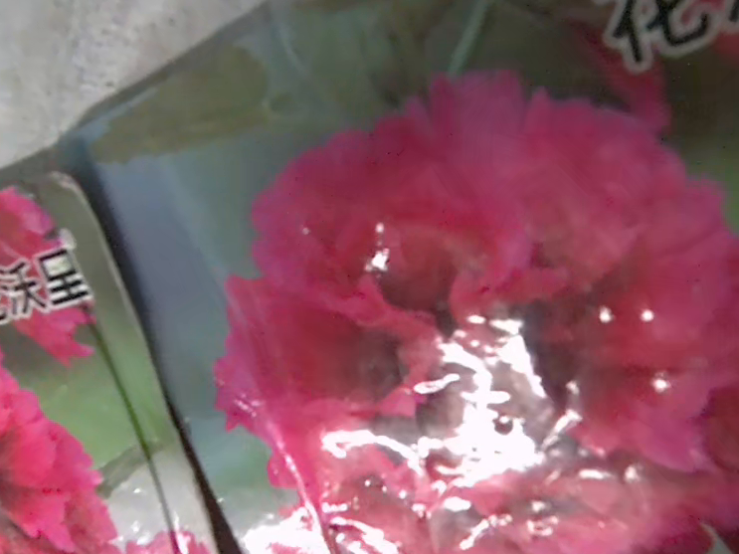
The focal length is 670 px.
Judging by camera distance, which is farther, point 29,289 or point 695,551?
point 29,289

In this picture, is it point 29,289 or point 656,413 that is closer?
point 656,413

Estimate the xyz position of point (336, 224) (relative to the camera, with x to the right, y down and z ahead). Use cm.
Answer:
(-0.5, -0.6, 8.9)

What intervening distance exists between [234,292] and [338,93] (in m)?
0.032

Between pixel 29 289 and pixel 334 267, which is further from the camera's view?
pixel 29 289

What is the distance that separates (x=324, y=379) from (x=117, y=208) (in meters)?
0.040

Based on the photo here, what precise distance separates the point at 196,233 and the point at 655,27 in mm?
62

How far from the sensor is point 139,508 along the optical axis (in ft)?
0.400

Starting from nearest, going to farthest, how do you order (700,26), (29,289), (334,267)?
(700,26), (334,267), (29,289)

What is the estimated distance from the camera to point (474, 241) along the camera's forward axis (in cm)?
8.4

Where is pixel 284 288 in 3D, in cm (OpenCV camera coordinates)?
(-1.2, 0.2, 9.5)

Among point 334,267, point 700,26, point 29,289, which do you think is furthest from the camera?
point 29,289

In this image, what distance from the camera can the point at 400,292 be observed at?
8.9 cm

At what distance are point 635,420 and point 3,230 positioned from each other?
10.0cm

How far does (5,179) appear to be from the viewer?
4.19 inches

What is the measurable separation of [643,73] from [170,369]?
7.8 cm

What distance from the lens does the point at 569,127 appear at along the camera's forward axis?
7.6 centimetres

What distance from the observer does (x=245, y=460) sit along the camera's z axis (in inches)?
4.29

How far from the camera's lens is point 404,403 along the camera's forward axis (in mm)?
95

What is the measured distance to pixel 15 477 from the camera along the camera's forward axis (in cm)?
13.1

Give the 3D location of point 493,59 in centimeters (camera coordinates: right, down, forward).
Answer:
(1.3, -2.2, 7.6)

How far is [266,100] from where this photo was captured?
86mm
